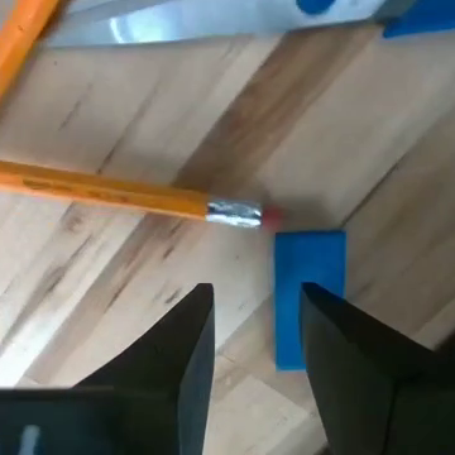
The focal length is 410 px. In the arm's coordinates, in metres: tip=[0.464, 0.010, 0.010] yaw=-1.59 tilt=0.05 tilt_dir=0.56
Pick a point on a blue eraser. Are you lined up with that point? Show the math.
Blue eraser: at (297, 266)
Where the gripper would land: (257, 281)
Offset right in the image: about 0.011 m
Offset up in the image: about 0.006 m
Image right, in the arm's axes = (cos(yaw), sin(yaw)) = (cos(-1.59), sin(-1.59)) = (-0.019, -1.000)
Image up, in the arm's axes = (-sin(yaw), cos(yaw)) = (1.000, -0.019)
Move = offset right * image right + offset up * image up = 0.011 * (-0.019, -1.000) + 0.006 * (1.000, -0.019) = (0.006, -0.011) m
Target = tip + move = (0.464, 0.010) + (0.006, -0.011) = (0.470, -0.001) m
Distance to move = sqrt(0.006^2 + (-0.011)^2) = 0.013 m
Lined up (within 0.02 m)? 0.013 < 0.02, so yes
